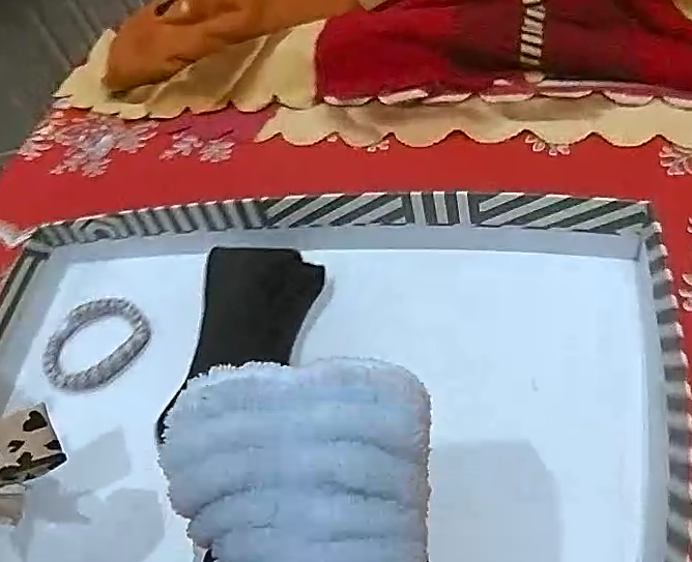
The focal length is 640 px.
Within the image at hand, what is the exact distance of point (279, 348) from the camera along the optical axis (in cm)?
27.3

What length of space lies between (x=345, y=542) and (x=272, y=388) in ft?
0.09

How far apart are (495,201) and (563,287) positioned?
0.160 feet

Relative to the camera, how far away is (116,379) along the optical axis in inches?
12.00

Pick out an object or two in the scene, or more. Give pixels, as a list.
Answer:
- fluffy light-blue band (304,494)

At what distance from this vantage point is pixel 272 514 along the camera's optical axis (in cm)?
9.8

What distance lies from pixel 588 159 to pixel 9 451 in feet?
1.03

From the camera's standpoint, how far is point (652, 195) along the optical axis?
0.31 meters

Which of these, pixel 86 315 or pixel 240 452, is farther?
pixel 86 315

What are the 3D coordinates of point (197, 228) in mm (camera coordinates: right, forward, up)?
(-77, 329, 29)

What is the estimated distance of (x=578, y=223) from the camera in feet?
0.90

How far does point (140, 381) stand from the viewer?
30.0cm

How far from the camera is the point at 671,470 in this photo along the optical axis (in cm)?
19.5

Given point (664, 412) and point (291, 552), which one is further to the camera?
point (664, 412)

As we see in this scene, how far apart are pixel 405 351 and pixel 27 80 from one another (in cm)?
84.9

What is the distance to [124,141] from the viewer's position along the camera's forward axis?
1.507ft

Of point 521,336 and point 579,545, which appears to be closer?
point 579,545

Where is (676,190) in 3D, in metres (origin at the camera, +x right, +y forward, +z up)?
(0.175, 0.307, 0.055)
